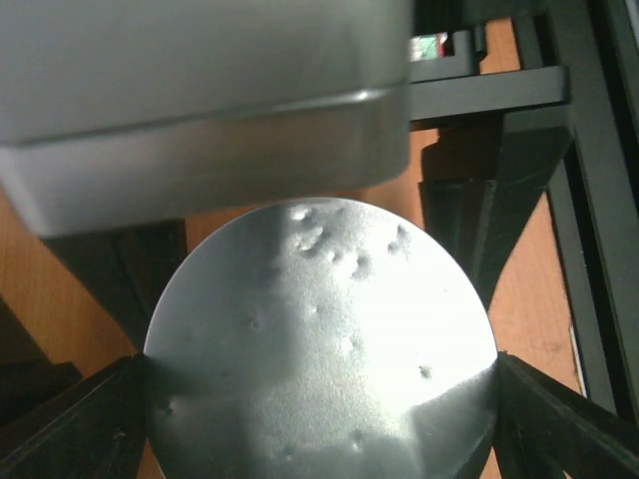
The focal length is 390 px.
- Taking 90 mm as the threshold, is pixel 570,441 beyond it from the camera?
- No.
- Pixel 550,56 is it farther from camera than pixel 350,278?
- Yes.
- Based on this photo, what's the distance between pixel 427,387 and pixel 337,393?
- Approximately 20 mm.
- Tell which is farther away: pixel 337,393 or pixel 620,220.
- Pixel 620,220 is further.
- Distance of pixel 427,387 from camera < 60 mm?
- No.
- If I'm looking through this camera, how far away is pixel 496,200?
- Looks like 102 mm.
- Please estimate how far pixel 496,200 lies from pixel 570,441.
- Best guess: 58 mm.
